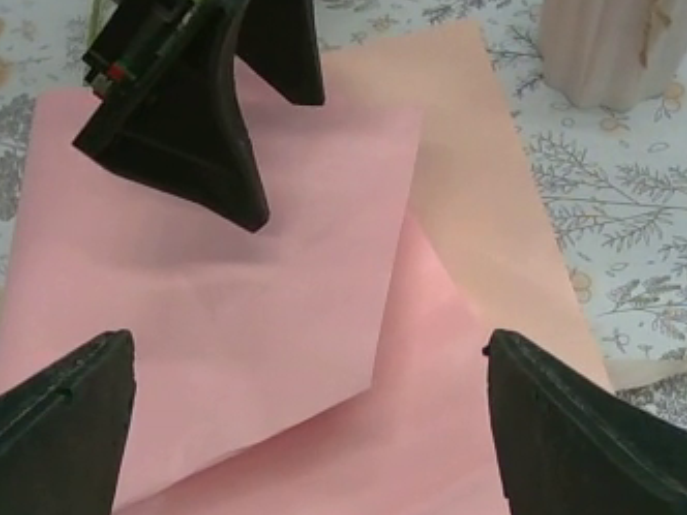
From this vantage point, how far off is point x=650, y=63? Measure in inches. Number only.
16.4
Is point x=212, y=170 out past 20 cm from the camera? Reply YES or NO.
YES
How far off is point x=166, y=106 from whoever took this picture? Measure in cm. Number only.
30.5
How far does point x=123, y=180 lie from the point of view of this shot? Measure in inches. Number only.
17.1
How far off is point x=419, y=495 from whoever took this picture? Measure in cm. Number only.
39.8
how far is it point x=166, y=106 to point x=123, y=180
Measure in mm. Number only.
140
